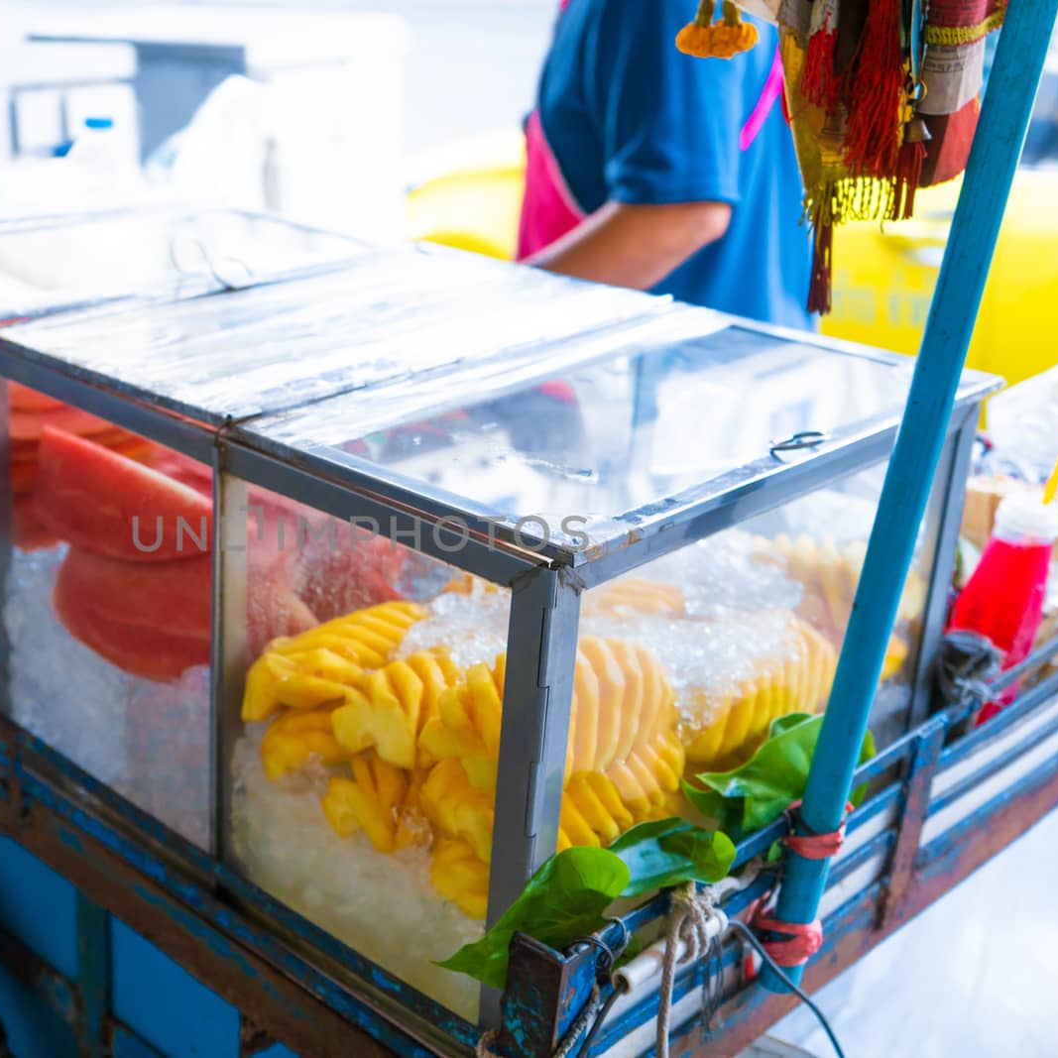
Range to the glass lid at column 603, row 427 (metres)? Return JSON.
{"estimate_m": 1.44}
Quick one: depth of the watermelon slice at column 115, row 502 (metres)? Return JSON.
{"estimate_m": 1.50}
What depth would a depth sensor at the camera report for the glass display case at column 353, row 547 (metres)? Return JSON.
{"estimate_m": 1.40}
